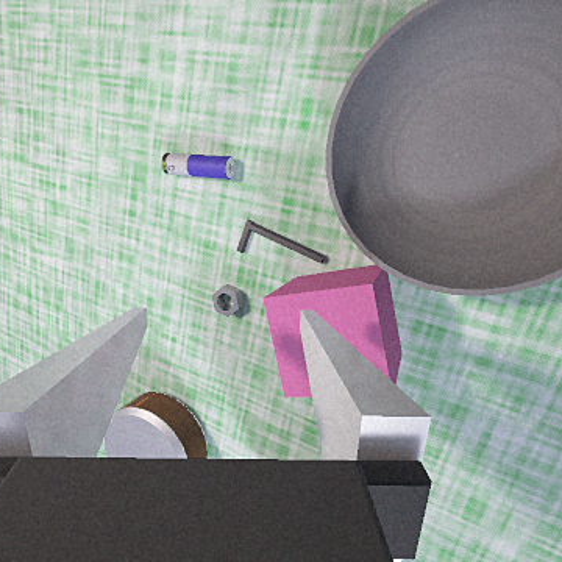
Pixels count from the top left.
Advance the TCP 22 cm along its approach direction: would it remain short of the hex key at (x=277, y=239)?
no

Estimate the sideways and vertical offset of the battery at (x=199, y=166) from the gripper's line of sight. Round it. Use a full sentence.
The end effector points straight at the battery at (x=199, y=166) after shifting 2 cm to the left and 5 cm up.

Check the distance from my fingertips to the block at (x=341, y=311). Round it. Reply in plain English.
Straight-line range from the fingertips to the block at (x=341, y=311): 6 cm.

